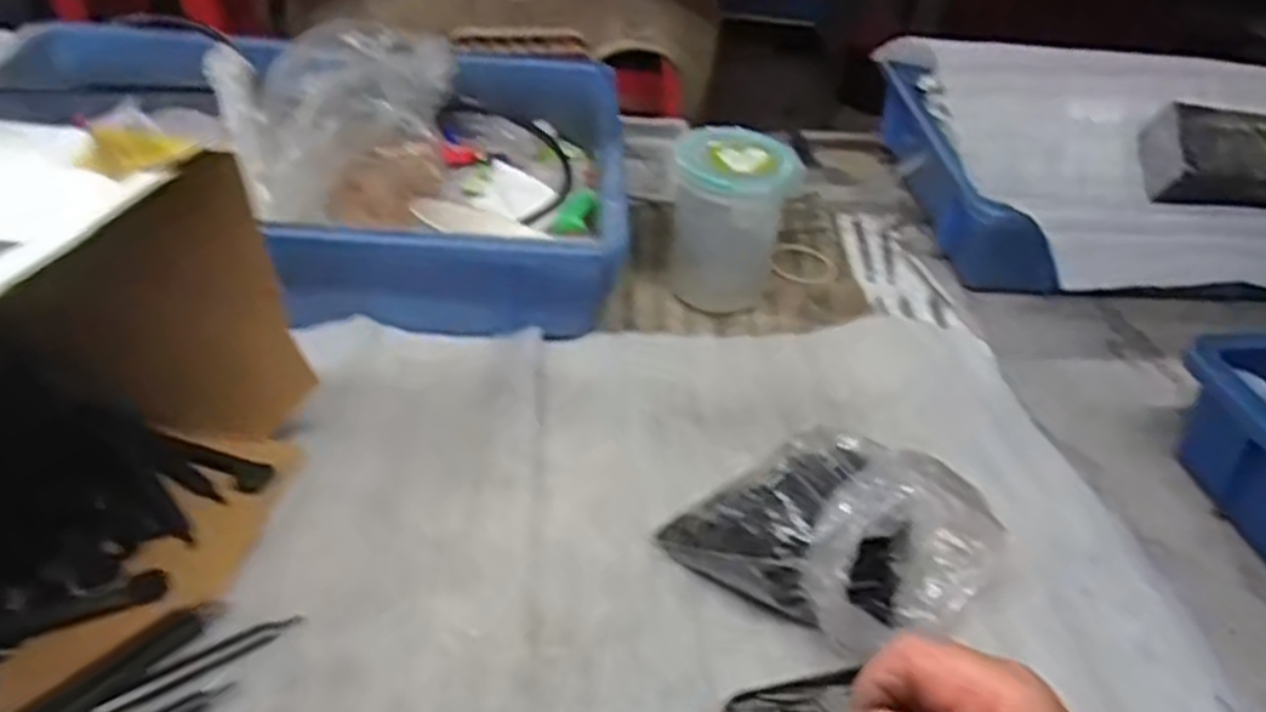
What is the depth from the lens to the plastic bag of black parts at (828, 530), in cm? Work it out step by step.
Edges: (717, 488), (957, 618)
Real size across the view ≈ 12.7 cm
Size in the image = √((957 − 717)² + (618 − 488)²) = 273 px
Focal length ≈ 930 px
Distance from the camera = focal length × real size / size in the image = 930 × 12.7 / 273 = 43.3 cm
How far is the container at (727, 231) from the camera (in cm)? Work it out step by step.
Edges: (735, 126), (735, 312)
Real size across the view ≈ 12.3 cm
Size in the image = 312 − 126 = 186 px
Distance from the camera = focal length × real size / size in the image = 930 × 12.3 / 186 = 61.5 cm
